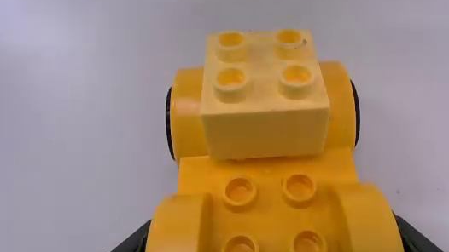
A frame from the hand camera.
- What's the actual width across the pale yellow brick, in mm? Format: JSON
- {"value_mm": 33}
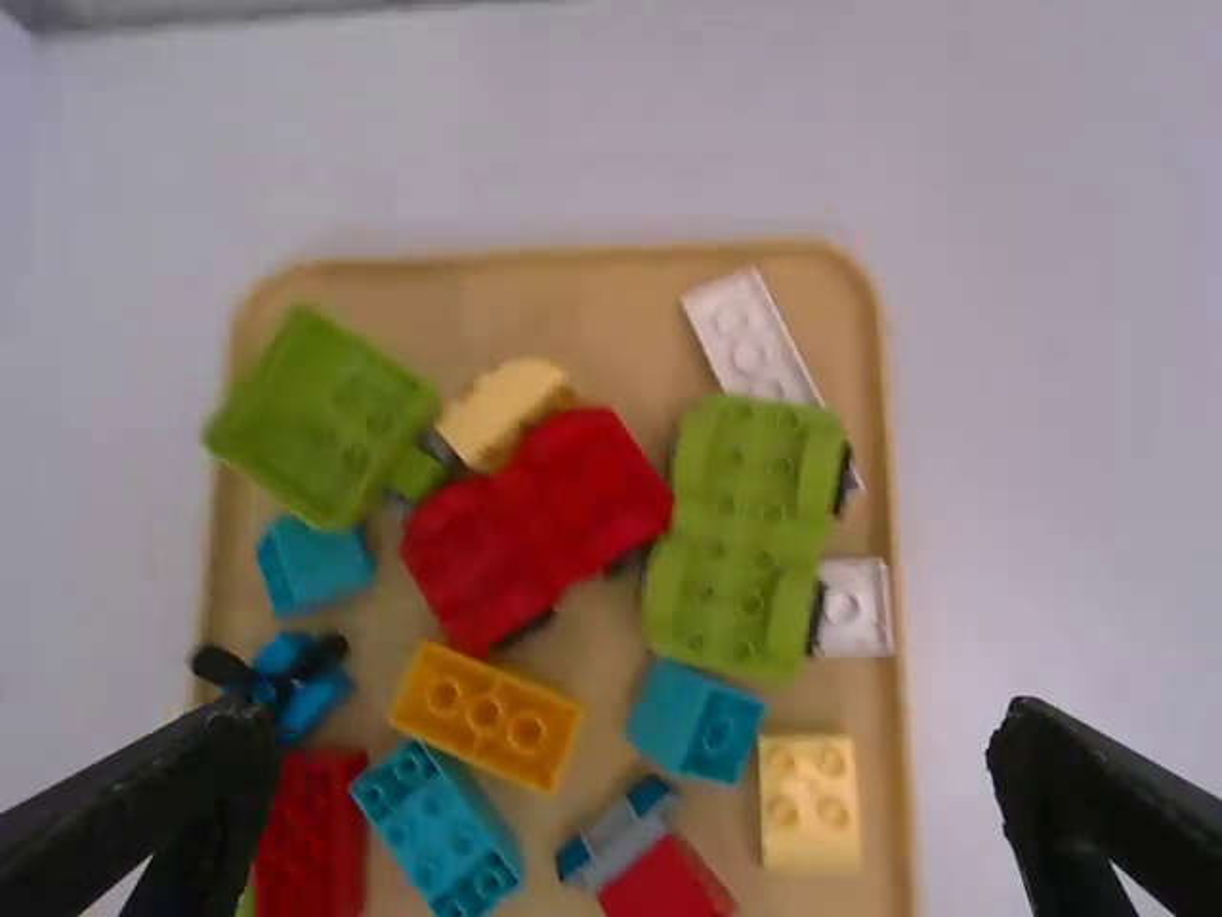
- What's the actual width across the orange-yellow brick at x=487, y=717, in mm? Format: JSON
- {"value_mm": 34}
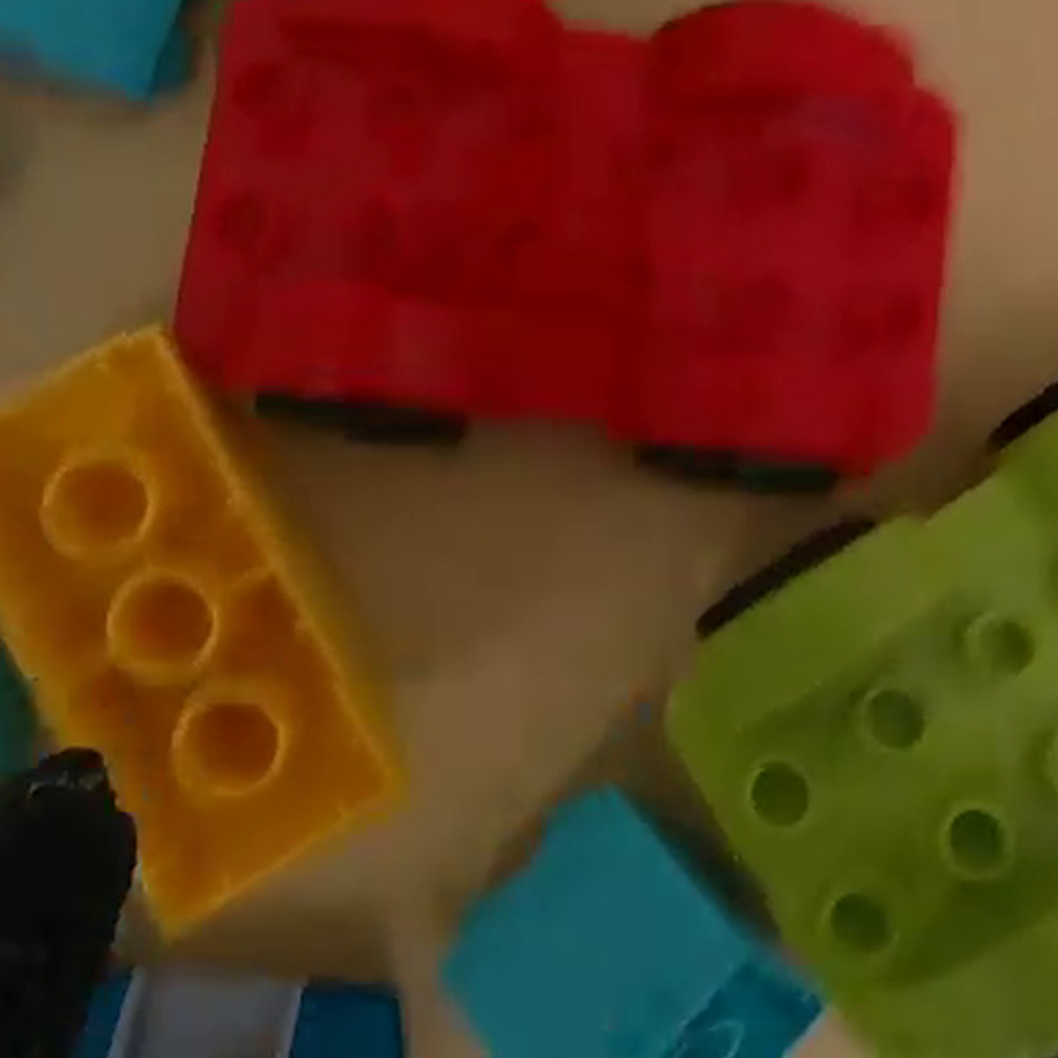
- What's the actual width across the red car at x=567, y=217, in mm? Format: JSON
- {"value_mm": 51}
